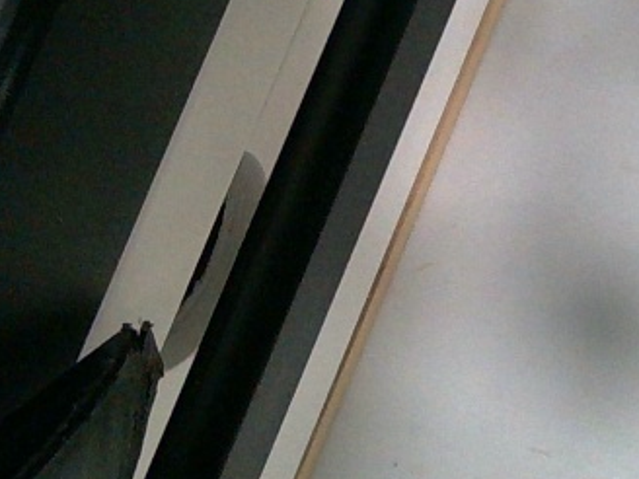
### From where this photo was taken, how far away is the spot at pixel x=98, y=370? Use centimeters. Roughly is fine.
About 9 centimeters from the camera.

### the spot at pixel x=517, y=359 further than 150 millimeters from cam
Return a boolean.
True

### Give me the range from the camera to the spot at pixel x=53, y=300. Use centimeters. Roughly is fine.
It's about 10 centimeters away.

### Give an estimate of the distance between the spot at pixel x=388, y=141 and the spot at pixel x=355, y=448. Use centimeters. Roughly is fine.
Just about 17 centimeters.

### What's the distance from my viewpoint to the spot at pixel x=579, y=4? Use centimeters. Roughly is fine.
Roughly 23 centimeters.

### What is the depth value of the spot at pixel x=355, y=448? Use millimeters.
244 millimeters, roughly.

